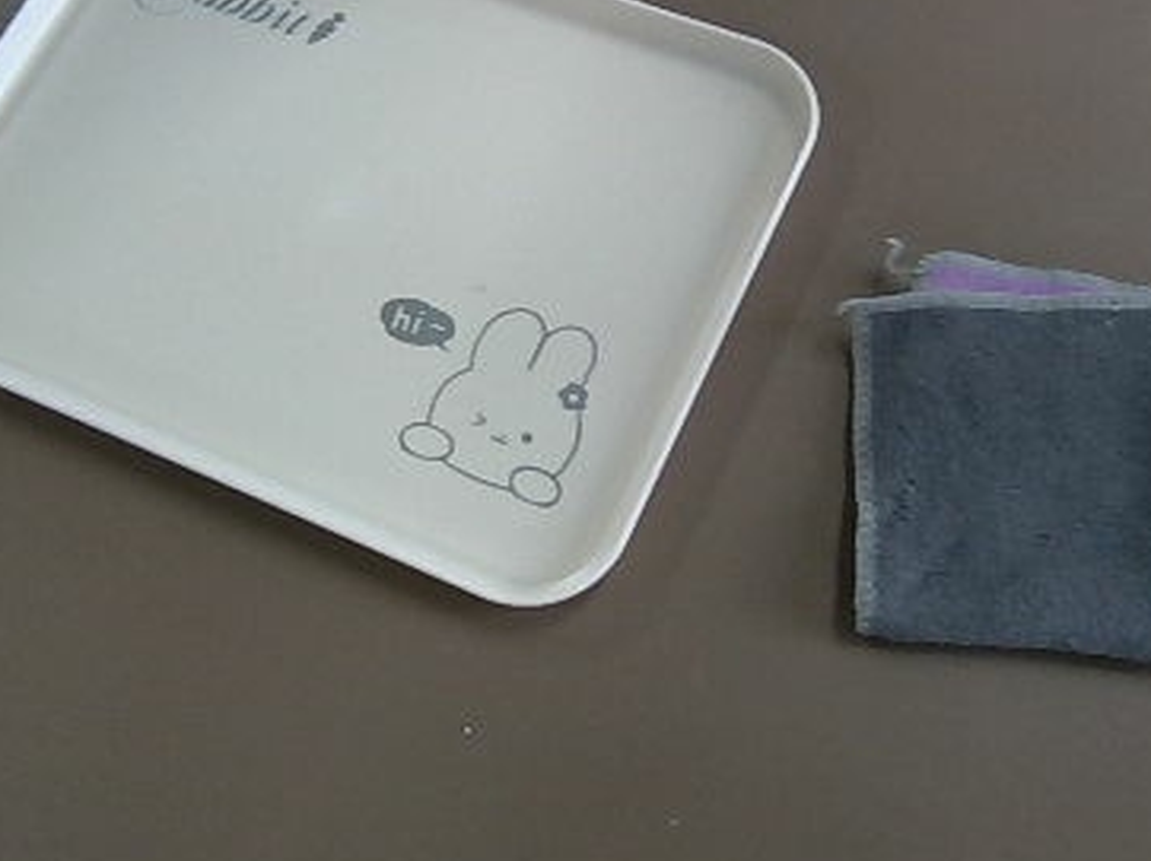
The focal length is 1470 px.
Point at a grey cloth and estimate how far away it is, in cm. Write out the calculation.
Pixel: (1054, 440)
Edges: (1055, 274), (1055, 649)
Size in the image = 649 - 274 = 375 px
True size ≈ 12.4 cm
Depth = focal length × true size / size in the image = 1470 × 12.4 / 375 = 48.6 cm
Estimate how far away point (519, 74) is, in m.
0.55
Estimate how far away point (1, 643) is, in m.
0.49
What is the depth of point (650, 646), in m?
0.47
